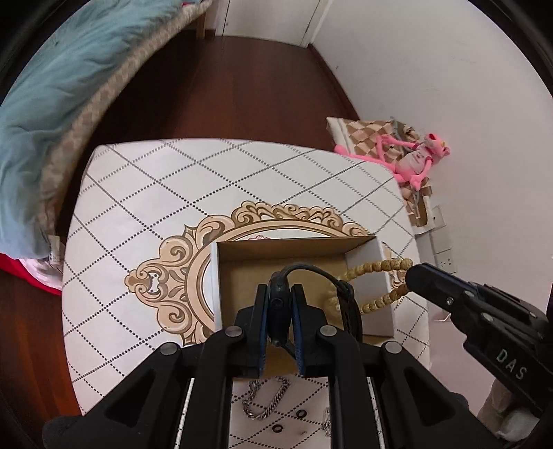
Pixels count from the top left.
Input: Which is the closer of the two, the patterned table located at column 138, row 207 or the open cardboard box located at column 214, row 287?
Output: the open cardboard box
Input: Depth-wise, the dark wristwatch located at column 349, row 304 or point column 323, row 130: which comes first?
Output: the dark wristwatch located at column 349, row 304
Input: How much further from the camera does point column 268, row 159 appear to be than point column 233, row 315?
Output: approx. 8.6 centimetres
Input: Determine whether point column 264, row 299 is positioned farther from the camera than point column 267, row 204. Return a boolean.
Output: false
